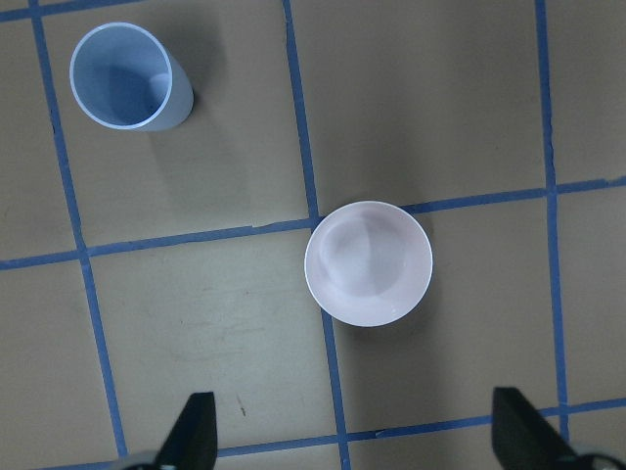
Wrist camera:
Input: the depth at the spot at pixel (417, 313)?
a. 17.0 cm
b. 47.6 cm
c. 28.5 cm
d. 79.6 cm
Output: b
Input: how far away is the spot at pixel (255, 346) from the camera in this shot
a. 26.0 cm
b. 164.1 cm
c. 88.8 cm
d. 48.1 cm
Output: d
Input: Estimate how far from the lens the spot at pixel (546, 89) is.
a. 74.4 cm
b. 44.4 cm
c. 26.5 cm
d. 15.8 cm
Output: b
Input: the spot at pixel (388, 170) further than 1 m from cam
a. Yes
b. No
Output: b
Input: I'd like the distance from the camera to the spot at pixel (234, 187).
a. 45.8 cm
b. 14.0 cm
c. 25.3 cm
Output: a
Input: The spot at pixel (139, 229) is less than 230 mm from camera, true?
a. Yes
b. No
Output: b
